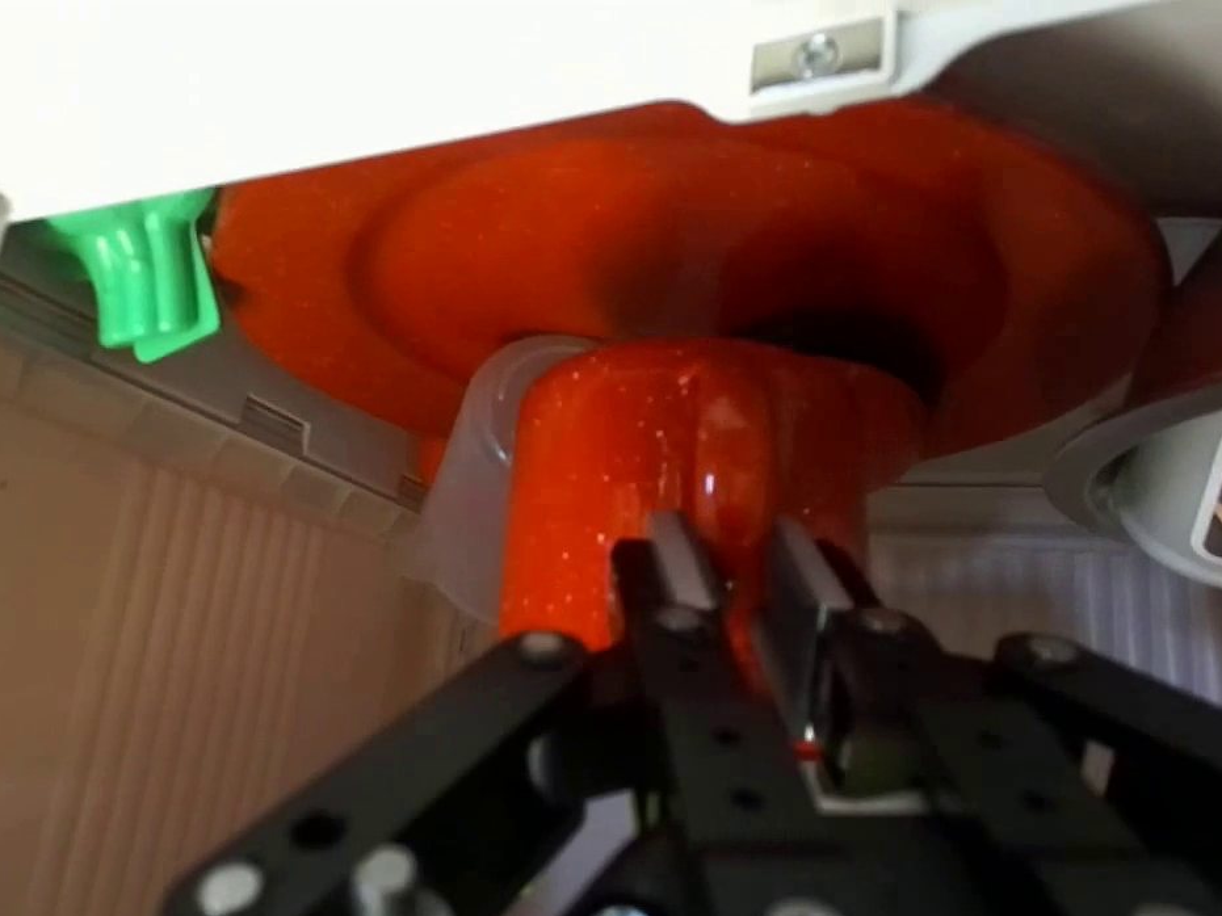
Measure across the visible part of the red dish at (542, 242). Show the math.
True span ≈ 23.2 cm
Opposite edges: (211, 256), (1160, 285)
Span in pixels = sqrt((1160 - 211)^2 + (285 - 256)^2) = 949 px
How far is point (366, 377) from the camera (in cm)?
34.9
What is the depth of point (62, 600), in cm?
29.4
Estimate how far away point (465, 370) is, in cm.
35.7
